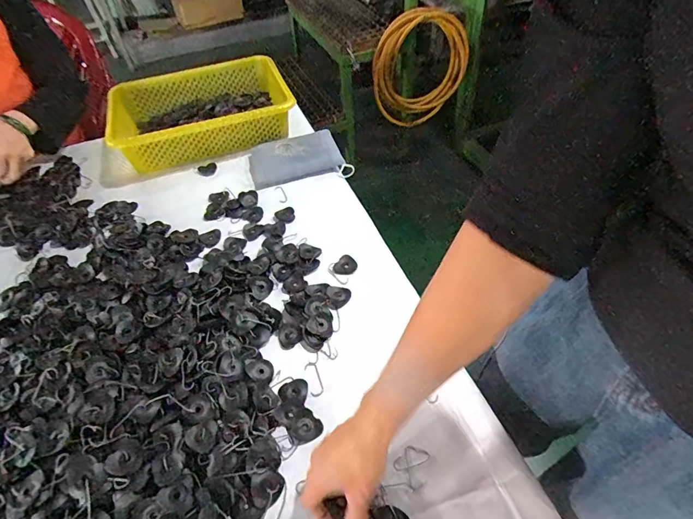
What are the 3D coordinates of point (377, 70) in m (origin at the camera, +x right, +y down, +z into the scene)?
(0.108, -0.667, 1.461)

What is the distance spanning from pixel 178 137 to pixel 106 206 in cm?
17.8

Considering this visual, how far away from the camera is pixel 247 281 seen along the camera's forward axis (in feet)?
1.989

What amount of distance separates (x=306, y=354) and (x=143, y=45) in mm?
2531

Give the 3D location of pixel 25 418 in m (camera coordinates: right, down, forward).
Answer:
(-0.355, 0.177, 0.461)

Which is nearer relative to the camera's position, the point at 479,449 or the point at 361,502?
the point at 361,502

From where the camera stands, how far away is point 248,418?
1.553 feet

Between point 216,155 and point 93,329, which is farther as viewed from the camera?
point 216,155

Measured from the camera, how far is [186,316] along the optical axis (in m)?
0.551

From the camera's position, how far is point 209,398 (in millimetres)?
489

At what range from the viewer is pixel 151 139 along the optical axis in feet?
2.458

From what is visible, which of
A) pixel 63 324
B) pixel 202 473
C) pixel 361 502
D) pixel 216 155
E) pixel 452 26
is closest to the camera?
pixel 361 502

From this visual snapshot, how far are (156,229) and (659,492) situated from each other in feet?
2.314

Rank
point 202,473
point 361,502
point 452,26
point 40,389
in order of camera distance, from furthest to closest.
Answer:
point 452,26 > point 40,389 > point 202,473 > point 361,502

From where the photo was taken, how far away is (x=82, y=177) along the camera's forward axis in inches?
31.56

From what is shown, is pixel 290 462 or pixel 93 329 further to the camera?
pixel 93 329

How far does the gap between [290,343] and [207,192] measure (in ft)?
1.205

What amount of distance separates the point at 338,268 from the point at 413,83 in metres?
1.172

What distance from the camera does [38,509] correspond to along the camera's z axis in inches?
15.88

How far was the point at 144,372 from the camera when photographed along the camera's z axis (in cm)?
50.9

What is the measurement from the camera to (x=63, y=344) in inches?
20.64

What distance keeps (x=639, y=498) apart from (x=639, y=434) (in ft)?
0.190

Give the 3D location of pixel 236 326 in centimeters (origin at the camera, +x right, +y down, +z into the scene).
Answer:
(-14.6, 8.9, 54.8)
